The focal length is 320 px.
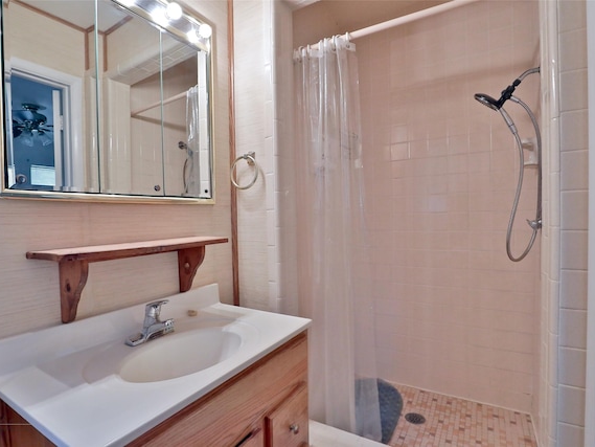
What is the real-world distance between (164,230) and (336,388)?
3.45 ft

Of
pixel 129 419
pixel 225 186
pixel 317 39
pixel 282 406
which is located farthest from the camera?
pixel 317 39

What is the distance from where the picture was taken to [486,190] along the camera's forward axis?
1903 mm

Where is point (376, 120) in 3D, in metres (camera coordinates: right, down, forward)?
(0.53, -0.68, 2.18)

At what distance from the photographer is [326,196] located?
150 centimetres

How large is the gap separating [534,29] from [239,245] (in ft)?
6.24

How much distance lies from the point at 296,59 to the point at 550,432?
1670 mm

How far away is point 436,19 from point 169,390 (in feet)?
7.69

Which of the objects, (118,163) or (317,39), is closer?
(118,163)

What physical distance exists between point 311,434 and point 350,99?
4.85ft

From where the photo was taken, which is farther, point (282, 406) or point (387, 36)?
point (387, 36)

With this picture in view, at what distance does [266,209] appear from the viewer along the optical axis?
4.75 feet

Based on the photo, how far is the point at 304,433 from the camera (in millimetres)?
1131

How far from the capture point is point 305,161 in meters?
1.53

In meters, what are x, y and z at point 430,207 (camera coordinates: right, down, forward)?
(0.83, -0.10, 2.05)

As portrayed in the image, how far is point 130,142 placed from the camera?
1.09 m

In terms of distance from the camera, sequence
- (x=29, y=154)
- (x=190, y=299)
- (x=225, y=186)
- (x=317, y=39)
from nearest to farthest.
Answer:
(x=29, y=154) → (x=190, y=299) → (x=225, y=186) → (x=317, y=39)

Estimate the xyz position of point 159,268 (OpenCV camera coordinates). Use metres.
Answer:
(-0.51, 0.17, 1.18)

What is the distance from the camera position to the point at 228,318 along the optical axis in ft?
3.91

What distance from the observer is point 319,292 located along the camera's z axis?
59.8 inches

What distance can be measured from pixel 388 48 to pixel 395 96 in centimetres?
32

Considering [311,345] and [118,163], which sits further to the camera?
[311,345]

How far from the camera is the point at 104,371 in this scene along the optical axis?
2.59ft
